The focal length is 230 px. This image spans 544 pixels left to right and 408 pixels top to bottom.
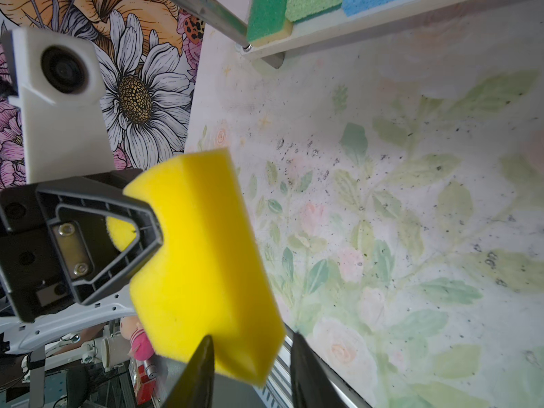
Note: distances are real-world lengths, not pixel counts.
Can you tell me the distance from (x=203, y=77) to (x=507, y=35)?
542 millimetres

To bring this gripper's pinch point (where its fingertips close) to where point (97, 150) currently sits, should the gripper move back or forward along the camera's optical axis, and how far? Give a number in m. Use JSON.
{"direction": "forward", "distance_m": 0.050}

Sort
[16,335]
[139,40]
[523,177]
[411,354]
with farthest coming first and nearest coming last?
1. [139,40]
2. [16,335]
3. [411,354]
4. [523,177]

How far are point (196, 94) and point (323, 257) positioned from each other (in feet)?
1.712

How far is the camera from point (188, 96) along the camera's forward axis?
652mm

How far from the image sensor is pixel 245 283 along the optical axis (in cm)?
8.7

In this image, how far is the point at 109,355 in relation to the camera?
0.698 metres

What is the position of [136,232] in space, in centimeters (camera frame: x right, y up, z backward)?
(-5.8, -1.2, -9.2)

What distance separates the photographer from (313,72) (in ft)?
1.126

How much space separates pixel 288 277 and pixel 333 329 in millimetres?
89

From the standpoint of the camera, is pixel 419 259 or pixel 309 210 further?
pixel 309 210

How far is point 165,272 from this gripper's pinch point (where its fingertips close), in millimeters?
45

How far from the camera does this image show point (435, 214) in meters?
0.234

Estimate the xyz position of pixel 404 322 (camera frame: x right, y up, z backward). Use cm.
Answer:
(13.5, -11.5, -24.3)

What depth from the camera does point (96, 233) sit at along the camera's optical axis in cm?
11.7

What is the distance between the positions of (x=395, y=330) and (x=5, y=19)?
777mm

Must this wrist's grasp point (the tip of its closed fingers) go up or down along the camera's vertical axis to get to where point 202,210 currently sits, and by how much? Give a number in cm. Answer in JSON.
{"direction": "up", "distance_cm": 5.3}

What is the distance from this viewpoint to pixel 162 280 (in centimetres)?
9.5

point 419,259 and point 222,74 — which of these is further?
point 222,74

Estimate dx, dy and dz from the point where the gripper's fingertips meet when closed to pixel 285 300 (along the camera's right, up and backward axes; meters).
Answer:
(0.028, -0.085, -0.259)

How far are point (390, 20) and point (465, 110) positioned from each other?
0.102m

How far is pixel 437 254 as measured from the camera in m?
0.230

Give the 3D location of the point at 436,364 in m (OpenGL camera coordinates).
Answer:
(0.153, -0.142, -0.223)

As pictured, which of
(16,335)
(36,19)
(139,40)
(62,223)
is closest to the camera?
(62,223)

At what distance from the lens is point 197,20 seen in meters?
0.619

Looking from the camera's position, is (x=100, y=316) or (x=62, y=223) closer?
(x=62, y=223)

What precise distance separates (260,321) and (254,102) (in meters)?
0.410
